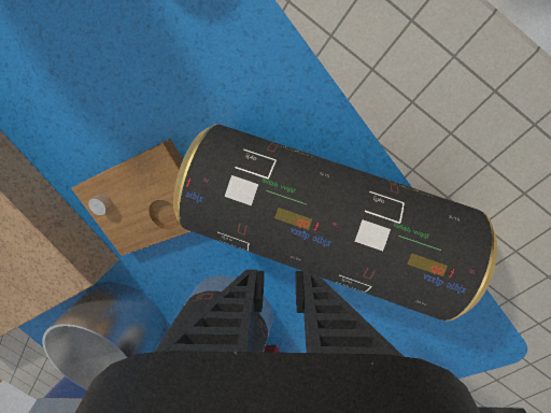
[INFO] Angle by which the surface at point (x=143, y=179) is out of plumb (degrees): 90
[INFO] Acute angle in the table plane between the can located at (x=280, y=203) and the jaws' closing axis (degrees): 14
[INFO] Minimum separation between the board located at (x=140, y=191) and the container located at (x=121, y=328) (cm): 3.6
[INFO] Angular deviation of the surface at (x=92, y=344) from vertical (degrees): 0
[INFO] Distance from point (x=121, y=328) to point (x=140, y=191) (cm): 9.8
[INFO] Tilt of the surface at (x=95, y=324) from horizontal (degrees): 90
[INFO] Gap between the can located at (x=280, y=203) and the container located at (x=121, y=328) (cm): 10.8
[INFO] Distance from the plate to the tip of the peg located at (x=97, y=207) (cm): 0.7
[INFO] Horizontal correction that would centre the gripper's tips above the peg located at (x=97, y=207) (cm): 12.6
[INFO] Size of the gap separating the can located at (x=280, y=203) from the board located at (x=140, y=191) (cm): 0.9
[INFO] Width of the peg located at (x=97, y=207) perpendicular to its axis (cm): 1.1
